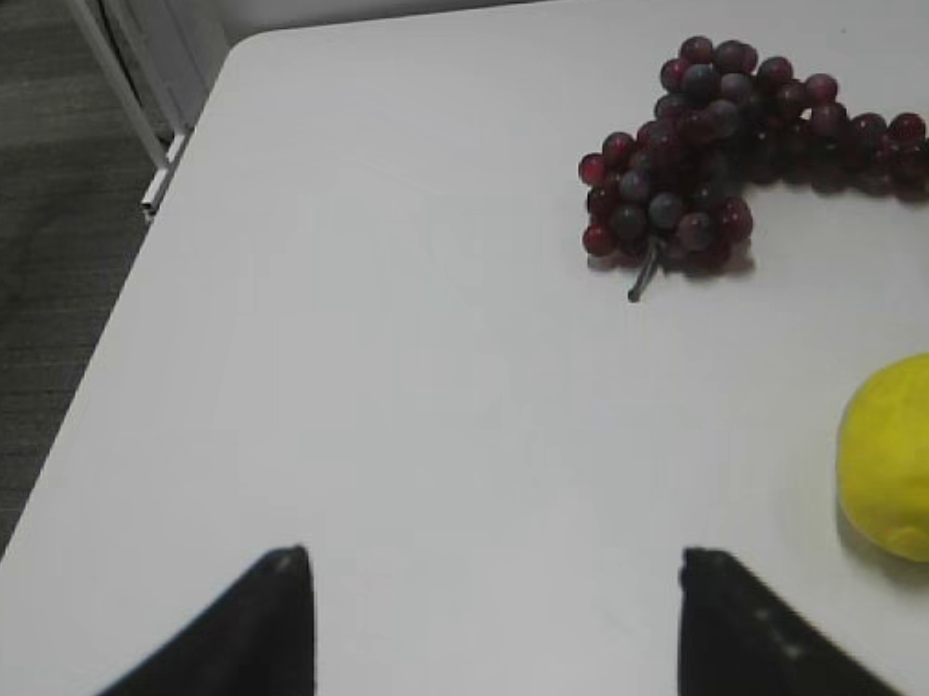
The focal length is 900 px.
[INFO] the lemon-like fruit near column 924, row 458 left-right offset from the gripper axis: Right 14.9 centimetres
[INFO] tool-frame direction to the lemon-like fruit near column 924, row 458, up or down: Down
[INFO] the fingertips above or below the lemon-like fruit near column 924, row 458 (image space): Below
